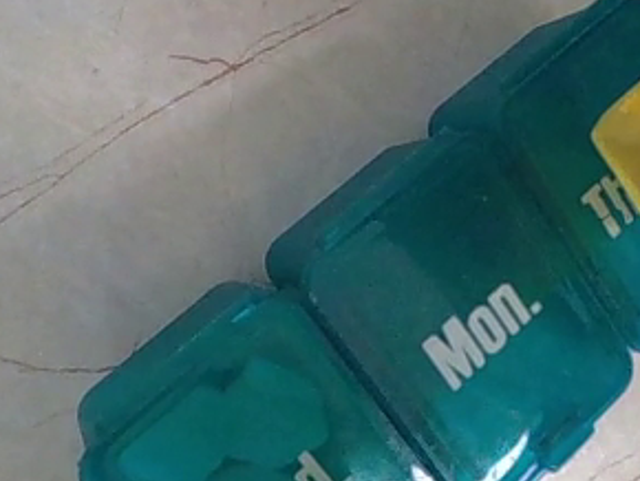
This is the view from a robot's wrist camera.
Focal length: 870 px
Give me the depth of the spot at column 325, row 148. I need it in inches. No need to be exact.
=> 5
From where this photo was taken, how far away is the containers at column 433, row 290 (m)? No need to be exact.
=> 0.10
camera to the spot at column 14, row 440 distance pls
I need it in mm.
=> 104
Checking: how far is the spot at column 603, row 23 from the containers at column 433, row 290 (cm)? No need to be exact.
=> 4
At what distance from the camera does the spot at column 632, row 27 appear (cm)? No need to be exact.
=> 10
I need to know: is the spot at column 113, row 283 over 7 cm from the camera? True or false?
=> True.
